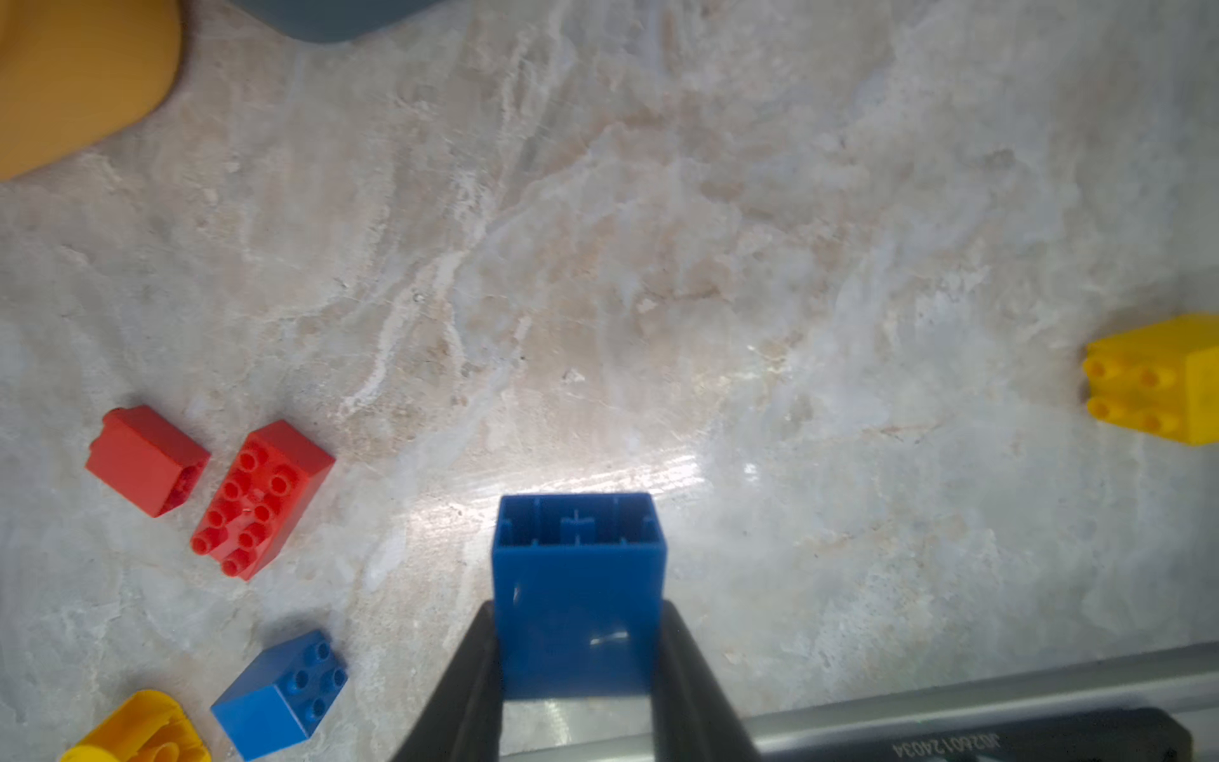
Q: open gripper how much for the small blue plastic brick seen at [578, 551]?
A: 3.1 centimeters
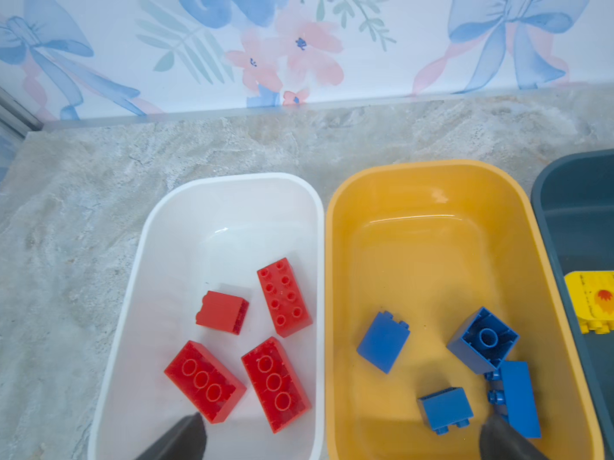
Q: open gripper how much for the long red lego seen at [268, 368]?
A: 3.6 centimeters
